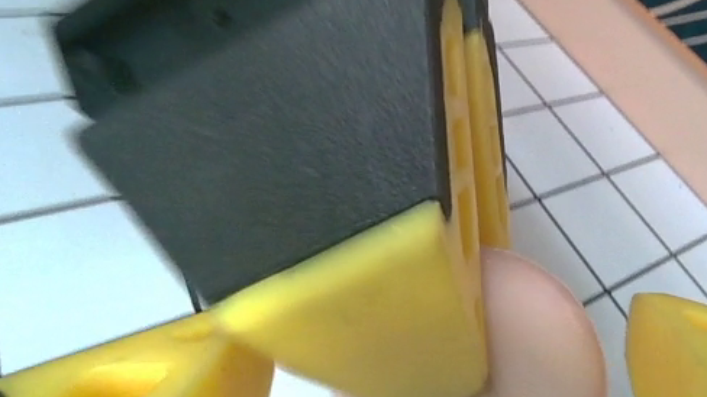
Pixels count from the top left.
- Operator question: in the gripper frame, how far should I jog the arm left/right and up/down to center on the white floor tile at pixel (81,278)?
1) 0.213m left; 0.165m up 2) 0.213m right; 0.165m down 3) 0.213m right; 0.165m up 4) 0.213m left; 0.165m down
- 4) 0.213m left; 0.165m down
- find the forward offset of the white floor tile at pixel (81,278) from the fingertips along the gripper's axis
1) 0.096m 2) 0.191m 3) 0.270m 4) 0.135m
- 2) 0.191m
